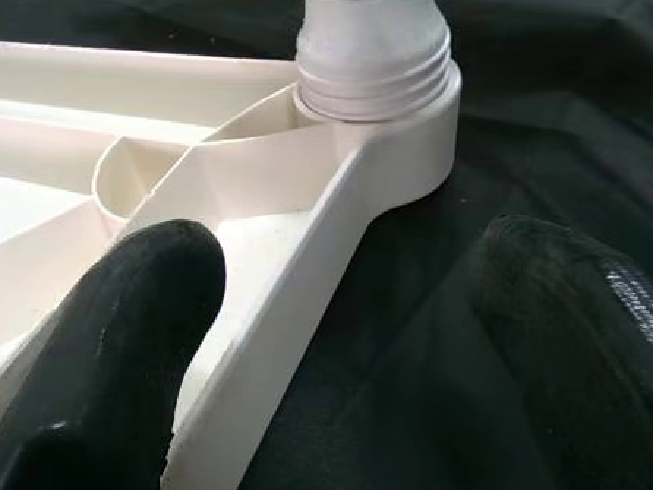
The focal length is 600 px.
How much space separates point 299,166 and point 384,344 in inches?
2.44

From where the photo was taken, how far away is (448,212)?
0.189m

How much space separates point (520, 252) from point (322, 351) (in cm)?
8.3

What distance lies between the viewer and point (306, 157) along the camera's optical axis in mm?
184

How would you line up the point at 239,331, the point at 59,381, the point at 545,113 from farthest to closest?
the point at 545,113, the point at 239,331, the point at 59,381

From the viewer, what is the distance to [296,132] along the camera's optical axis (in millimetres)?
181

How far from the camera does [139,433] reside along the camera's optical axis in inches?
2.59

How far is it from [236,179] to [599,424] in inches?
5.50

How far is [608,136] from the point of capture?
0.202m

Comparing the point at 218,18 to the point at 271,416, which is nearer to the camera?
the point at 271,416

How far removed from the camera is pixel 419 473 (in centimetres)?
13.4

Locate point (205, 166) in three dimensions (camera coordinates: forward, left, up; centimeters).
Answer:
(18.5, 3.8, 2.5)

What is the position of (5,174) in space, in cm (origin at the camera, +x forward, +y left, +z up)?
(23.5, 13.1, 2.9)

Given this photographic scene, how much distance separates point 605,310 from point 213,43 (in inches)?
10.28

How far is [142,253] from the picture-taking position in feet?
0.261

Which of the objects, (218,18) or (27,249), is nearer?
(27,249)

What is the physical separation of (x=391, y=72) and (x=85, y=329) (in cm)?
12.9

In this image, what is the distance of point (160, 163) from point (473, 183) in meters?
0.102

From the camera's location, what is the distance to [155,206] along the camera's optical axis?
0.543ft

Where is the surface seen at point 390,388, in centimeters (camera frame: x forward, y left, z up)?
(15.0, -1.6, -3.5)

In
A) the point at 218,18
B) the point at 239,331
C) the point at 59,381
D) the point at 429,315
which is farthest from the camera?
the point at 218,18

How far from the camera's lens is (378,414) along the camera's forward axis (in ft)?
0.476

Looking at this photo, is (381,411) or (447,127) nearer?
(381,411)
